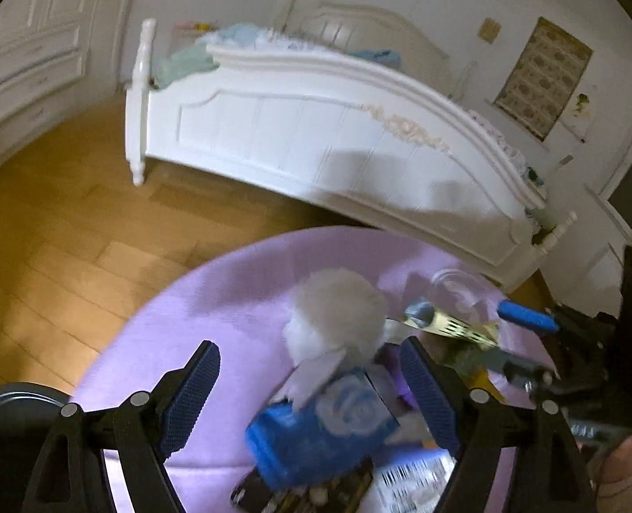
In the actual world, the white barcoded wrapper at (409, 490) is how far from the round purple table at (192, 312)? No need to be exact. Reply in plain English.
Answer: Straight-line distance, the white barcoded wrapper at (409, 490) to the round purple table at (192, 312): 7 inches.
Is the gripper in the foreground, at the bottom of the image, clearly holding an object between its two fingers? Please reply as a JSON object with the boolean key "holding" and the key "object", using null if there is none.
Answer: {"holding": false, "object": null}
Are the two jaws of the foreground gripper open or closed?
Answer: Open
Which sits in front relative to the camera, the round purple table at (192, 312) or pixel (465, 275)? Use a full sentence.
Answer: Looking at the round purple table at (192, 312) and pixel (465, 275), what sits nearer the lens is the round purple table at (192, 312).
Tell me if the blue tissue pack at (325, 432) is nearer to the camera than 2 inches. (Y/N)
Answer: N
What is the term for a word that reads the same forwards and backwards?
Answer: A palindrome
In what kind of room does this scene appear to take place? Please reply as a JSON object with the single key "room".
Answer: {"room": "bedroom"}
